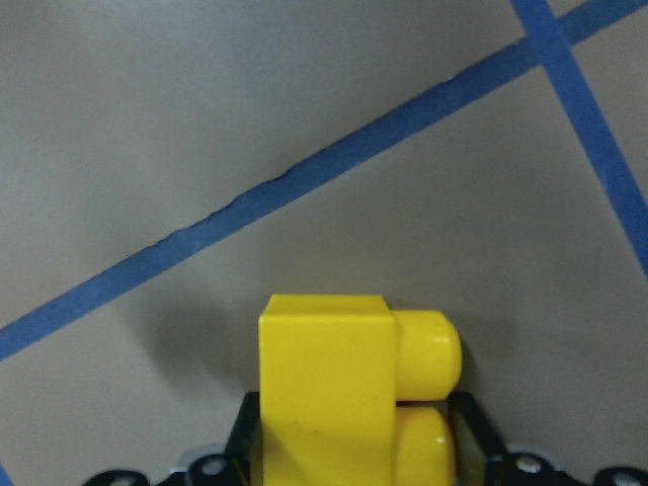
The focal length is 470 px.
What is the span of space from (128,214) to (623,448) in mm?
187

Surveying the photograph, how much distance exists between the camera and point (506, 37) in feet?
0.490

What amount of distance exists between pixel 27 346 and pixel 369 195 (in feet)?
0.429

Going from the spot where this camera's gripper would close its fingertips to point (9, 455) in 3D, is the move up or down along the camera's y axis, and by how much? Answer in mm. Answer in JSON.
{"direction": "down", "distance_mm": 19}

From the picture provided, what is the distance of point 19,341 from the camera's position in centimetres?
16.5

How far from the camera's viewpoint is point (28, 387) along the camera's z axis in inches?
6.56

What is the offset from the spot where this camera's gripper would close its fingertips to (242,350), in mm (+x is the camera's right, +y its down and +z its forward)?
(-42, -21, 2)

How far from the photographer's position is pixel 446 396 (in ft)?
0.459

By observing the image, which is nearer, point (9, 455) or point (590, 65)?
point (590, 65)

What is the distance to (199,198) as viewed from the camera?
0.158 m

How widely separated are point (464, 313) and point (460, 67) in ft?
0.264

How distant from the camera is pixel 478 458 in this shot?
4.84 inches

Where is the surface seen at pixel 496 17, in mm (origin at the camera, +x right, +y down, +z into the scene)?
(54, -72, 149)

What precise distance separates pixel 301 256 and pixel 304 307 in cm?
2.3

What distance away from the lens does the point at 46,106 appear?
0.516 feet

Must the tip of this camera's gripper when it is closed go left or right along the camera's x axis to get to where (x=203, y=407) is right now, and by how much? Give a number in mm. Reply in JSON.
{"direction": "left", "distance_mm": 56}

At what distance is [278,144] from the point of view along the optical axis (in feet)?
0.509

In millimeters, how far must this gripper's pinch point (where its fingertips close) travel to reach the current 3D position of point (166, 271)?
83

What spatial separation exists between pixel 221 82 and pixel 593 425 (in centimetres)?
17.1

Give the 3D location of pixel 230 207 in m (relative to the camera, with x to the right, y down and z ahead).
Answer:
(-0.032, -0.013, 0.158)

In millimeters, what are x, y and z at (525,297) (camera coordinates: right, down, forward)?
(66, 17, 157)

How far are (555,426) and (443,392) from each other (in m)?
0.054

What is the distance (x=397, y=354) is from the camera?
0.131 m
